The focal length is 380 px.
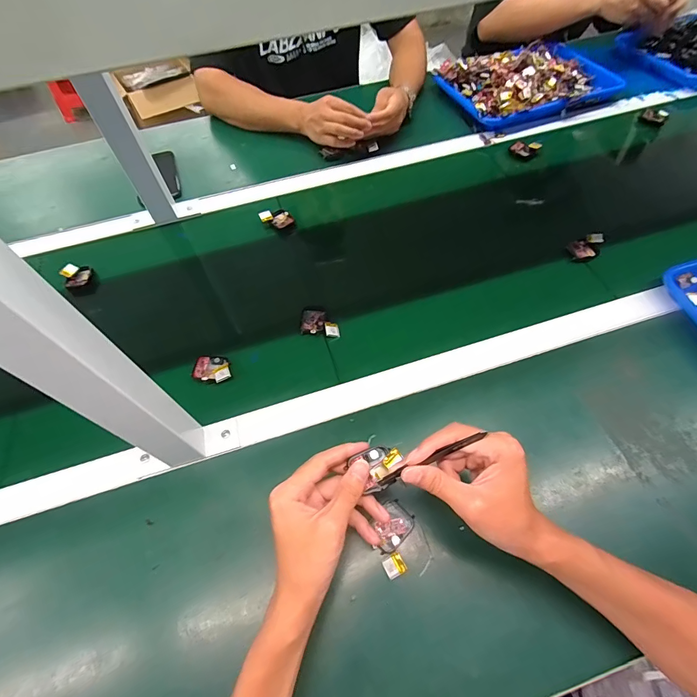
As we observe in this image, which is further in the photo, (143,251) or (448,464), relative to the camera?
(143,251)

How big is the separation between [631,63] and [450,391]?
0.973 m

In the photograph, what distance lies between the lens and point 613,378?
0.474 m

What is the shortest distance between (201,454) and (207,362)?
123 millimetres

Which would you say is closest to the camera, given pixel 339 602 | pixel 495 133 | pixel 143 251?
pixel 339 602

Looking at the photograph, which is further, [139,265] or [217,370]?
[139,265]

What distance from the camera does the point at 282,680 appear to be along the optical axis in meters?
0.284

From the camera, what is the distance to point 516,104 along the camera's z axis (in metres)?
0.758

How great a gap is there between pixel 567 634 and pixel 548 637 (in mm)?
17

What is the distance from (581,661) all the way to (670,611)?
0.086 meters

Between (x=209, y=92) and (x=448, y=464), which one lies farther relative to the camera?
(x=209, y=92)

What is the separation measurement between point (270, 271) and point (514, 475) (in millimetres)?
752

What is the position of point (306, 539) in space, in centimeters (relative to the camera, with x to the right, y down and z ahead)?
(-3.4, 15.3, 30.6)

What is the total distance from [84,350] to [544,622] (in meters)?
0.444

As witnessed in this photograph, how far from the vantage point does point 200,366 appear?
1.643 feet

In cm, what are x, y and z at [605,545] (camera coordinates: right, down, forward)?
(25.6, 19.6, 37.8)

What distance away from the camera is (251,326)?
3.119 feet

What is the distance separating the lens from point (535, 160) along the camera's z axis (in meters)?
0.693

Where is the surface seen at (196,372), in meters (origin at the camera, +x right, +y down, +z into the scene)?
(-0.197, 0.031, 0.495)

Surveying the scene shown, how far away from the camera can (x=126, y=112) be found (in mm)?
526

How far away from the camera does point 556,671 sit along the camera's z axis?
1.065 ft

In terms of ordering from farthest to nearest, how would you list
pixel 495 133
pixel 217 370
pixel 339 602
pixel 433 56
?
pixel 433 56 → pixel 495 133 → pixel 217 370 → pixel 339 602

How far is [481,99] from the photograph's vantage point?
2.572ft
